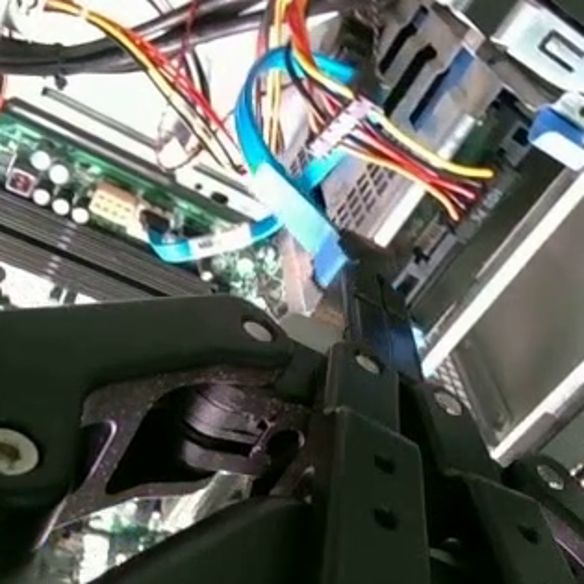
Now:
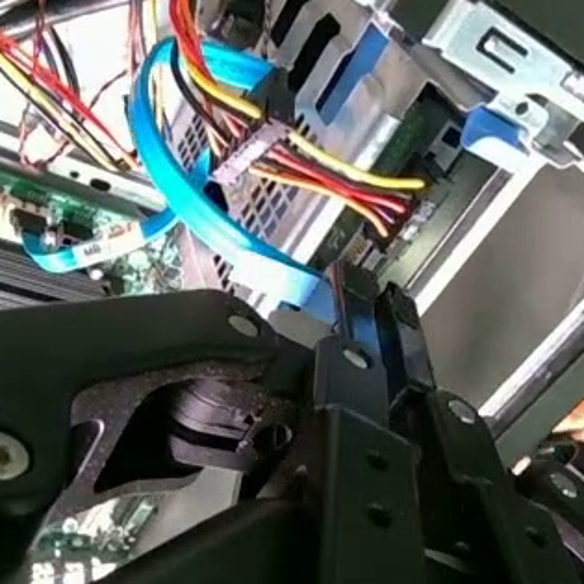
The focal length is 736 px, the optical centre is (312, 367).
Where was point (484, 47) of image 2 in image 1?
[546, 47]
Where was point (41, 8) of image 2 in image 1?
[188, 30]
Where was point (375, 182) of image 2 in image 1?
[451, 169]
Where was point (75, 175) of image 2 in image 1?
[199, 187]
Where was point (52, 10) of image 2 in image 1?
[196, 33]
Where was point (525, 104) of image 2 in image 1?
out of view
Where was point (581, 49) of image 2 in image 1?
out of view
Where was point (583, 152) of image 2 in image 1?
out of view
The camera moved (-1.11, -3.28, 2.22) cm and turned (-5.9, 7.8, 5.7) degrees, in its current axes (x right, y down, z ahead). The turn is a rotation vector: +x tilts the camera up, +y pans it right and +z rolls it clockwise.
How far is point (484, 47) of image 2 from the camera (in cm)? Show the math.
In image 1: (546, 47)
Lens distortion: small
With the camera's turn undone = (546, 47) rotated by (5.9, -7.8, -5.7) degrees = (412, -53)
Shift in y = -53 − 47 = -100 px
Pixels from centre = -53 − 367 = -420 px
Depth = (focal length × move down − pixels from centre × move ahead) / shift = (736 × (-3.28) − (-420) × 2.22) / (-100) = (-2414.08 − (-932.4)) / (-100) = -1481.68 / (-100) = 14.8 cm
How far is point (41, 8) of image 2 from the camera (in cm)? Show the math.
In image 1: (188, 30)
Lens distortion: small
With the camera's turn undone = (188, 30) rotated by (5.9, -7.8, -5.7) degrees = (31, -61)
Shift in y = -61 − 8 = -69 px
Pixels from centre = -61 − 367 = -428 px
Depth = (focal length × move down − pixels from centre × move ahead) / shift = (736 × (-3.28) − (-428) × 2.22) / (-69) = (-2414.08 − (-950.16)) / (-69) = -1463.92 / (-69) = 21.2 cm
